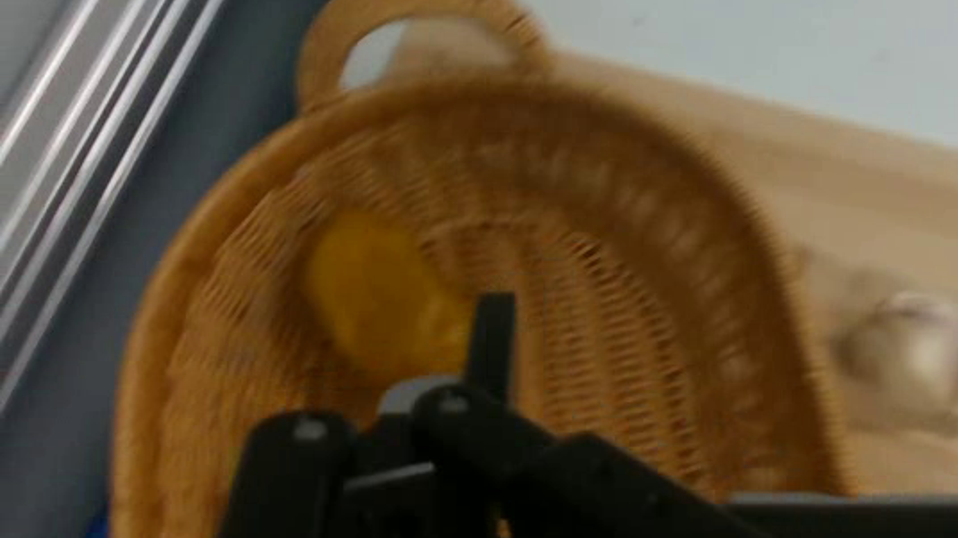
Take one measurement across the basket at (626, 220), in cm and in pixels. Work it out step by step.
True span ≈ 23.1 cm
Edge pixels: (152, 280), (760, 216)
Span in pixels = √((760 − 152)² + (280 − 216)²) = 611 px
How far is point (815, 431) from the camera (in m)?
0.387
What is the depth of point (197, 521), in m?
0.402
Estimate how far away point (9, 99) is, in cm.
44.1
